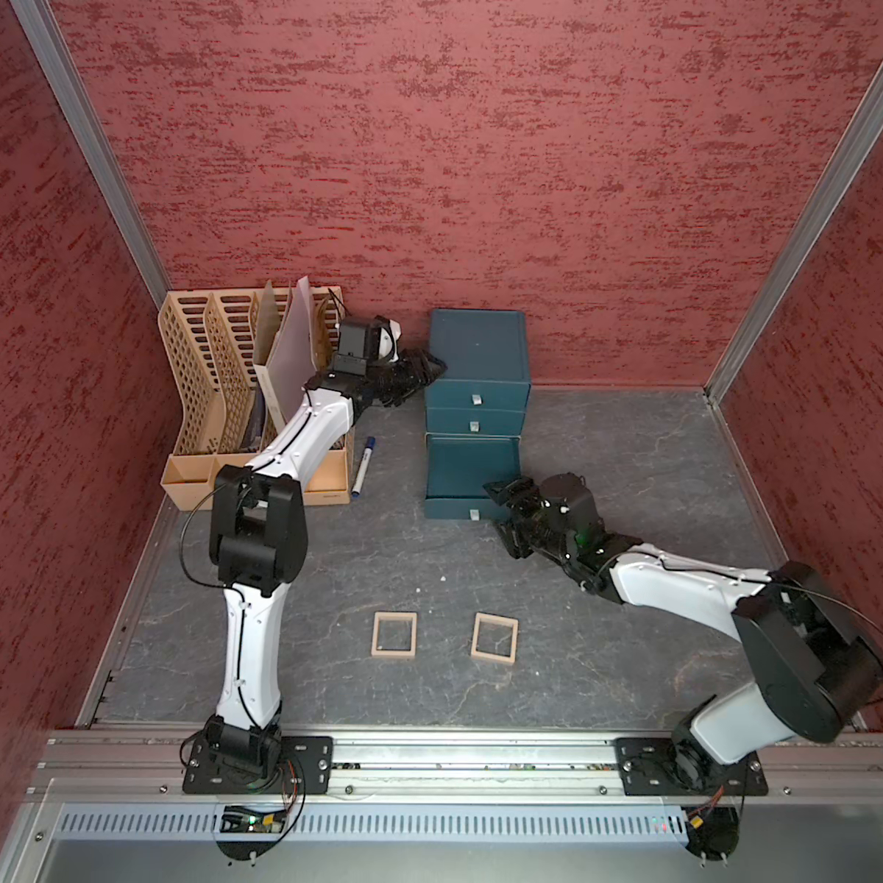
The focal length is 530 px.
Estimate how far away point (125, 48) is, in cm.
75.7
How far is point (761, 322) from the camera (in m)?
1.101
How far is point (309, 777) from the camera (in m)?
0.744
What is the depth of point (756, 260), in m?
1.021
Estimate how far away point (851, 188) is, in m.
0.871
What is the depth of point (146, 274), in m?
1.007
